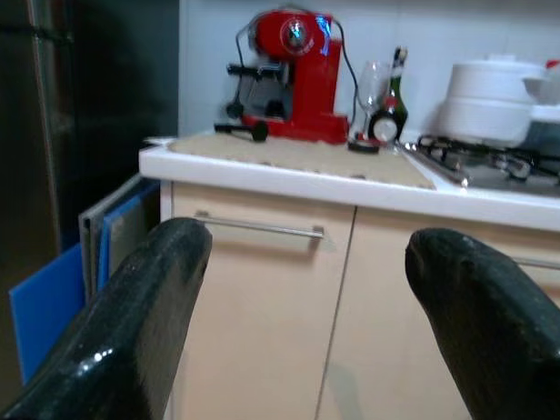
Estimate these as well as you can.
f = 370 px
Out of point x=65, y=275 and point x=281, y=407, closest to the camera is point x=65, y=275.
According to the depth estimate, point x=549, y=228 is 20.5 inches from the camera.
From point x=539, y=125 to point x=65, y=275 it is 39.7 inches.
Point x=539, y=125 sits 33.2 inches from the camera.
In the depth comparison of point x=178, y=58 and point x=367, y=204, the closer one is point x=367, y=204.
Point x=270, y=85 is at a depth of 40.7 inches.
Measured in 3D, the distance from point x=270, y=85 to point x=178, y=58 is 10.0 inches.
